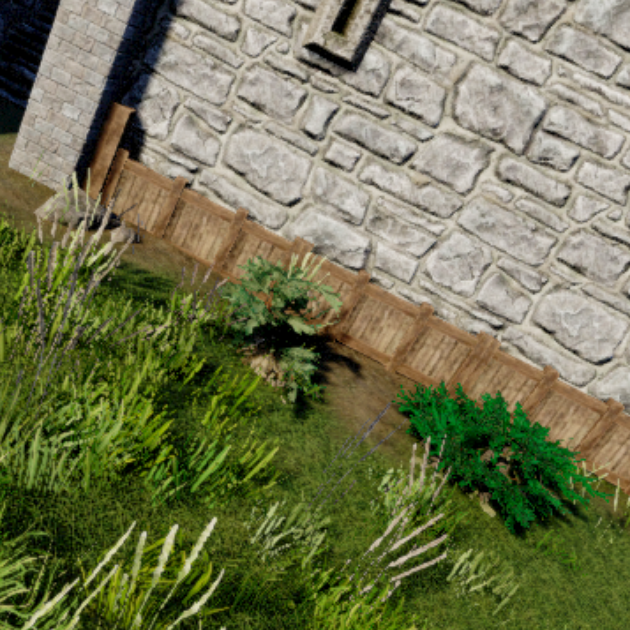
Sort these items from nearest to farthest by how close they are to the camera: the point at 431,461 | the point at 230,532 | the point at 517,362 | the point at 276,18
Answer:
the point at 230,532, the point at 431,461, the point at 276,18, the point at 517,362

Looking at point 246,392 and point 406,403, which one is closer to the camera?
point 246,392

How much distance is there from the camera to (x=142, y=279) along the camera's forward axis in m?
6.81

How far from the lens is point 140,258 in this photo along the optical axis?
7298 millimetres

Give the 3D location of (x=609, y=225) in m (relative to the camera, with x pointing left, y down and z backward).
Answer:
(-3.95, -1.25, -7.85)

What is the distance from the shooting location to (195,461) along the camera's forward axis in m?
4.59

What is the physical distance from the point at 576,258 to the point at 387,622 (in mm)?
5734

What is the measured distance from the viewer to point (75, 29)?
706 centimetres

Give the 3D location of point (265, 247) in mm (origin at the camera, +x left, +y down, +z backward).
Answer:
(744, -1012, -8198)

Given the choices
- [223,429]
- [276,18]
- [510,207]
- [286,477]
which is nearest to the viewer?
[286,477]

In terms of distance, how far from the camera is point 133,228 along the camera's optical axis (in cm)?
806

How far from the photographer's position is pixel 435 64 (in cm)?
731

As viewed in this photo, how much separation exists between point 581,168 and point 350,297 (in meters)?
3.53

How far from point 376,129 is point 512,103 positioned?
1.78 metres

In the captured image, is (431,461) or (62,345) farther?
(431,461)

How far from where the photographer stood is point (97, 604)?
3.42m

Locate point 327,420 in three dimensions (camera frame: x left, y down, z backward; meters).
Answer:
(-0.12, 1.16, -6.52)

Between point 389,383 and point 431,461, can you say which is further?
point 389,383

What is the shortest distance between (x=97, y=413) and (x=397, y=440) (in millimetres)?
3882

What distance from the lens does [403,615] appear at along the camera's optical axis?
462cm

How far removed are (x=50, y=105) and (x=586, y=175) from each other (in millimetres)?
7392

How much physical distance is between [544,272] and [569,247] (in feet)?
1.51

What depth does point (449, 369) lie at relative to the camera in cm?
859
